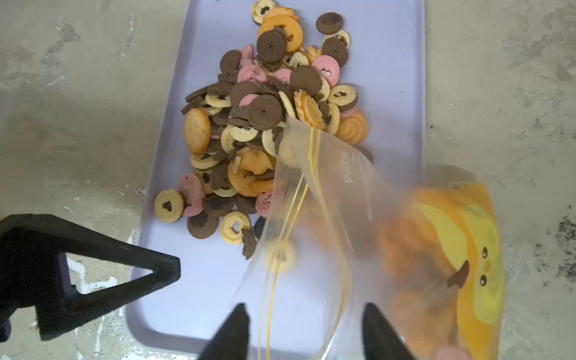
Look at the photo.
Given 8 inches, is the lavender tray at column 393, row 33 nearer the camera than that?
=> no
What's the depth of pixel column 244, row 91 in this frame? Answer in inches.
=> approx. 9.1 inches
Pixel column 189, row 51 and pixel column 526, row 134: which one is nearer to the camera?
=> pixel column 526, row 134
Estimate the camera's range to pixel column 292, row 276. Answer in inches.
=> approx. 9.3 inches
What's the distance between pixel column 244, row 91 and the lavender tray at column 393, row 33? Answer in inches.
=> approx. 7.0 inches
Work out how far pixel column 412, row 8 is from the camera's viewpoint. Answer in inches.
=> approx. 10.6 inches
